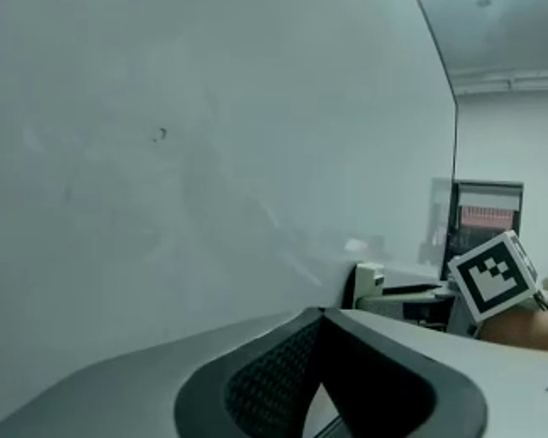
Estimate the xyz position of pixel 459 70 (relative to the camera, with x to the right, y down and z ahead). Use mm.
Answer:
(1889, -1517, 1926)

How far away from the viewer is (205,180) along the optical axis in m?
0.16

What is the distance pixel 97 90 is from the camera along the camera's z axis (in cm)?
10.8

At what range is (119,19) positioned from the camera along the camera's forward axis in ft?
0.34

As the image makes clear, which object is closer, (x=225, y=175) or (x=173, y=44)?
(x=173, y=44)

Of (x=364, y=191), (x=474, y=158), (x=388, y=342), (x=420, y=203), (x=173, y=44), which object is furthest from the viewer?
(x=474, y=158)

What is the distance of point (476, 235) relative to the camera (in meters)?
2.38

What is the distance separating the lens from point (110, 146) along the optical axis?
0.12 metres

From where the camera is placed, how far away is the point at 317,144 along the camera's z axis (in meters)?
0.23

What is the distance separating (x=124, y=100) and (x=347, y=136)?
0.23 m

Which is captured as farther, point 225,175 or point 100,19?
point 225,175

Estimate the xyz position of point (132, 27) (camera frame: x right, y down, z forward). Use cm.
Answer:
(-8.1, -9.9, 11.0)

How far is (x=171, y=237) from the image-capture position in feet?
0.50

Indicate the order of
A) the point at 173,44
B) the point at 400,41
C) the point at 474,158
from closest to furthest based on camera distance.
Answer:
the point at 173,44 → the point at 400,41 → the point at 474,158

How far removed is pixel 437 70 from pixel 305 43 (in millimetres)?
639

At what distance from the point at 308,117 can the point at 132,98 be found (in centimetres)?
14.8

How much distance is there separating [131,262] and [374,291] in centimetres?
26.9

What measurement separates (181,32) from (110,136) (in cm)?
7.4

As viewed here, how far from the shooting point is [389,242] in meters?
0.41

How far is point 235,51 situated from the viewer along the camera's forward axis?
15.6cm

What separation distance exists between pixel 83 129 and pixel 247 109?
0.344ft

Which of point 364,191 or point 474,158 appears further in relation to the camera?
point 474,158

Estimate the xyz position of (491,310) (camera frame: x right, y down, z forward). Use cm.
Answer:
(19.0, 9.1, 17.9)
